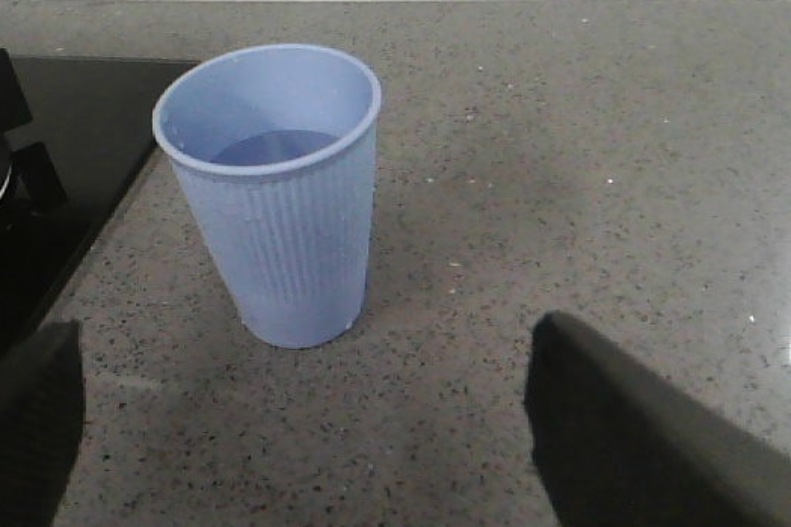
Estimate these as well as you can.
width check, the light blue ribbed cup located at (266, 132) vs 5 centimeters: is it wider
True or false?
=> true
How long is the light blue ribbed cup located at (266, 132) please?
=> About 4.7 inches, I think.
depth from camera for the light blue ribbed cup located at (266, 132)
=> It's 12.1 inches away.
